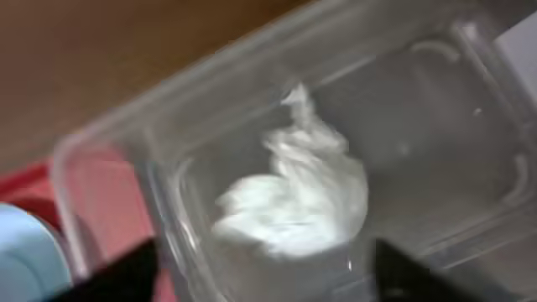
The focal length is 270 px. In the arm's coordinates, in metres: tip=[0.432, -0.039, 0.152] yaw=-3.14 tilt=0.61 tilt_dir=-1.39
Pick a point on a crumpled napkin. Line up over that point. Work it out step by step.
Crumpled napkin: pixel (293, 197)
Where the gripper would land: (285, 220)
Error right in the picture ~ 0.006 m
Error up in the picture ~ 0.017 m
Picture right, in the arm's axes = (cos(yaw), sin(yaw)) = (cos(-3.14), sin(-3.14)) = (-1.000, -0.002)
Picture up, in the arm's axes = (-sin(yaw), cos(yaw)) = (0.002, -1.000)
Move = error right * picture right + error up * picture up = 0.006 * (-1.000, -0.002) + 0.017 * (0.002, -1.000) = (-0.006, -0.017) m
New position = tip + move = (0.432, -0.039) + (-0.006, -0.017) = (0.426, -0.056) m
Distance to move = sqrt((-0.006)**2 + (-0.017)**2) = 0.018 m
Lined up before the move (within 0.02 m)? 0.018 < 0.02, so yes
